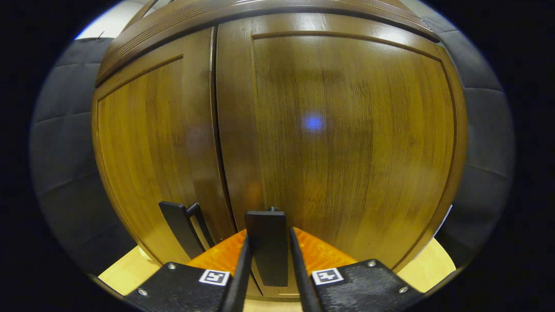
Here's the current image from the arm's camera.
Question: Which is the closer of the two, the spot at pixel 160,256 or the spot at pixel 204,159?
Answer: the spot at pixel 204,159

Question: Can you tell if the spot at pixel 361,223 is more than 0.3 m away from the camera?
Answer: nope

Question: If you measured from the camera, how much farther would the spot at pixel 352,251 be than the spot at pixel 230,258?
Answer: 0.066 m

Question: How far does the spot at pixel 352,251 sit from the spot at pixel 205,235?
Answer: 0.172 m

